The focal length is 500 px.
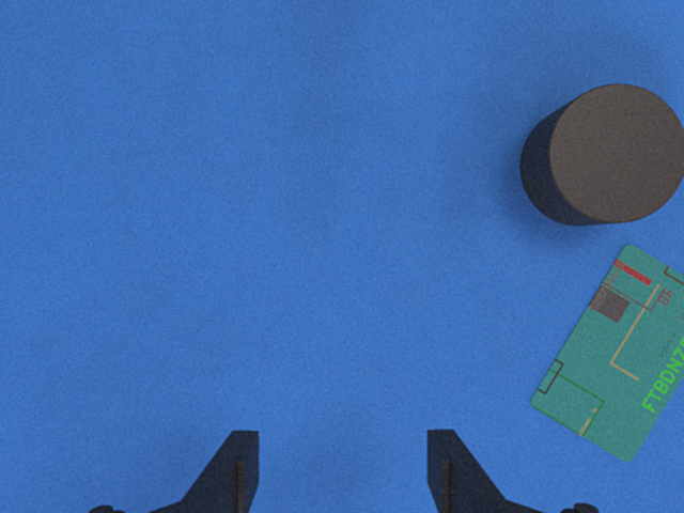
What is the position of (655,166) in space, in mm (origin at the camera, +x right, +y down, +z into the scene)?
(121, -35, 195)

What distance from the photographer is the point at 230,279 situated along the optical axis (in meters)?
0.23

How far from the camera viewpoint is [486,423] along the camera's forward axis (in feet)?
0.76

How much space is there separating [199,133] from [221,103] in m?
0.02

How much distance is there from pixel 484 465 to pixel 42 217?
23.1 cm

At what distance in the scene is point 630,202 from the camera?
0.640ft

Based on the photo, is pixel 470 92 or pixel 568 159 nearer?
pixel 568 159

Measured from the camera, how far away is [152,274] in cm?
22.9

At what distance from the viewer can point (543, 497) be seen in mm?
231

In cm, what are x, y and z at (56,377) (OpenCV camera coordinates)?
(-13.1, 5.5, 23.1)

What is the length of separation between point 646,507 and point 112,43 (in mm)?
321

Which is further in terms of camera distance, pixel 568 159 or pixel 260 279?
pixel 260 279

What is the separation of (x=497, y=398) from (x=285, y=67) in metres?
0.18

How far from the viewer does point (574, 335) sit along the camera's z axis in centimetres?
22.8

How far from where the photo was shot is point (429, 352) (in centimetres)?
23.0

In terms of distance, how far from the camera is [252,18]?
0.23 metres

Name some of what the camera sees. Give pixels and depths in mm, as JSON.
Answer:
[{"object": "card", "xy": [620, 357], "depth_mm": 229}, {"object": "cylinder", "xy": [604, 157], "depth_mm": 195}]
